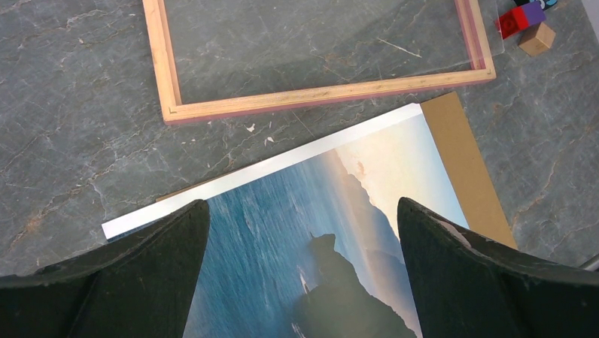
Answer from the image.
Ranking the point at column 513, row 72 and the point at column 134, row 56 by depth, the farther comes out as the point at column 513, row 72.
The point at column 557, row 131 has a depth from the camera of 48.5cm.
The camera depth at the point at column 80, row 110 is 33.6cm.
The z-distance from the camera to the point at column 349, row 185 is 39.2cm.
The camera depth at the point at column 310, row 49 is 40.2cm.
